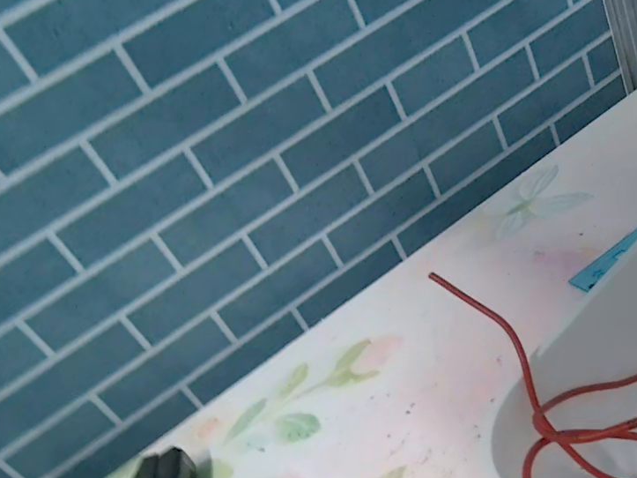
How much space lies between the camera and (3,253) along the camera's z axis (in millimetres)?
557

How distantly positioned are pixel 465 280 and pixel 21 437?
41.6 cm

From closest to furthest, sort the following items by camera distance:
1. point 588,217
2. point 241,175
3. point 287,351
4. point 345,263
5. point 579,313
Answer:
point 579,313
point 588,217
point 287,351
point 241,175
point 345,263

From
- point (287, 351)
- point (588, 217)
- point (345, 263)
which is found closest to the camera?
point (588, 217)

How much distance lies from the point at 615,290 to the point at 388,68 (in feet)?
1.286

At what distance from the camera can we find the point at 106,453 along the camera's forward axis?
60.2 cm

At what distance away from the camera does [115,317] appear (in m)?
0.585

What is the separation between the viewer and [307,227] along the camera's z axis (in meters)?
0.612

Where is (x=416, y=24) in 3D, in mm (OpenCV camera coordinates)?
(99, -186, 606)

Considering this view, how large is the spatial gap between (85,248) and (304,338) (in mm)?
193

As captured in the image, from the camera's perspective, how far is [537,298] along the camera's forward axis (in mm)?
400

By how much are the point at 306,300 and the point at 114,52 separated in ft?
0.812

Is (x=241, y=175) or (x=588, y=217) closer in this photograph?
(x=588, y=217)

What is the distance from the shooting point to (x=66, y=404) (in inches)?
23.11

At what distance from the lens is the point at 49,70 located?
544mm

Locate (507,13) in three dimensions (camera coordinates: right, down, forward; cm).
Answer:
(19.5, -21.0, 62.6)

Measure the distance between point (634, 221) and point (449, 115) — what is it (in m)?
0.259

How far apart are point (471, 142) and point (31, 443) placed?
0.500 metres

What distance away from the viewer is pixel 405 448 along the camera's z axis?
1.139 ft

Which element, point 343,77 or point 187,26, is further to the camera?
point 343,77

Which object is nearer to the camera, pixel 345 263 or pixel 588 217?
pixel 588 217

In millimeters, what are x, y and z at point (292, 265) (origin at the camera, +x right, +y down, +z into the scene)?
(-21, 28, 615)

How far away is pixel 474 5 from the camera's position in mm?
617
